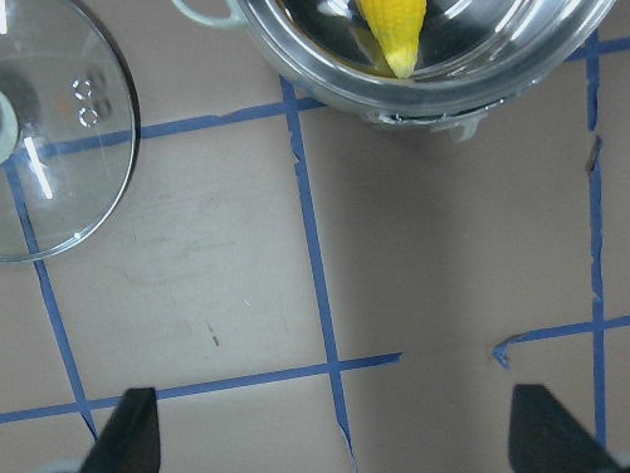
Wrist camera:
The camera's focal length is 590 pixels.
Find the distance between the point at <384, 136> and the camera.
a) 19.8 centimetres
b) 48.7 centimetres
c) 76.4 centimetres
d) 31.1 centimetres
b) 48.7 centimetres
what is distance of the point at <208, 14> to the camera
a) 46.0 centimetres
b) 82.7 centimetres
a) 46.0 centimetres
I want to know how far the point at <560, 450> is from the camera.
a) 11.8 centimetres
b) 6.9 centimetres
a) 11.8 centimetres
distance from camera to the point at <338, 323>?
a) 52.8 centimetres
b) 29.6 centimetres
a) 52.8 centimetres
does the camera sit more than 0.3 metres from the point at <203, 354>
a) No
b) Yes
b) Yes
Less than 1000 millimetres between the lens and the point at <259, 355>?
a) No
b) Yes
b) Yes
